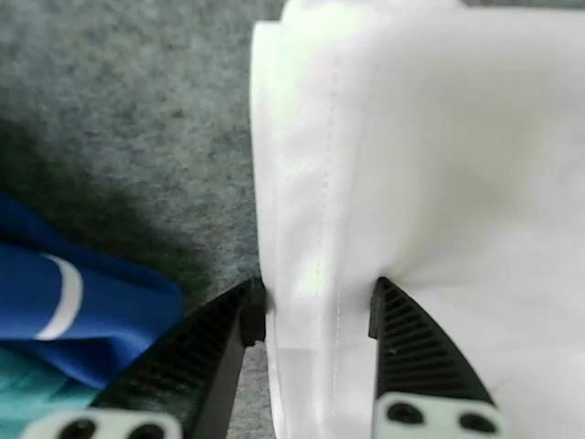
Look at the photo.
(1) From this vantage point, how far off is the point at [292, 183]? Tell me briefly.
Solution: The distance from the camera to the point at [292, 183] is 9.4cm.
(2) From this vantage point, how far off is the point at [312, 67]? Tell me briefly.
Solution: The distance from the camera to the point at [312, 67] is 7.9cm.
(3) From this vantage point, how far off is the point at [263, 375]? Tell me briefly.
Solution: The distance from the camera to the point at [263, 375] is 13.9cm.
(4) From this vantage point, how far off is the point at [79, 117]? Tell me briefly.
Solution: The distance from the camera to the point at [79, 117] is 8.4cm.
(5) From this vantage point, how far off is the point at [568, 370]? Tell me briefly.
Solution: The distance from the camera to the point at [568, 370] is 13.9cm.
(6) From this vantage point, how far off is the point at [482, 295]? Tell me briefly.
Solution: The distance from the camera to the point at [482, 295] is 11.6cm.
